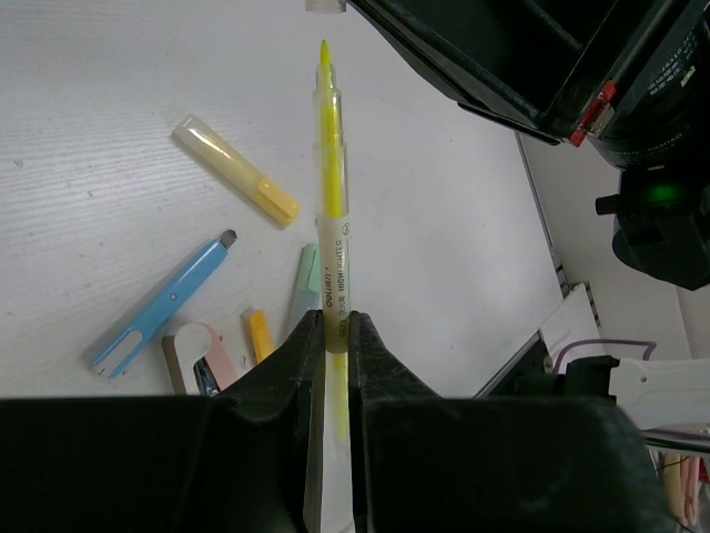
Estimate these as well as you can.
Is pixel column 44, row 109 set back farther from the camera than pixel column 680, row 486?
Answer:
No
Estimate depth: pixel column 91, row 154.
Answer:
11.6 inches
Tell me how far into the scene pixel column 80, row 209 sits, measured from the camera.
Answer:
11.3 inches
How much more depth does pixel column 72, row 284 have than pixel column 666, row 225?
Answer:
2.6 inches
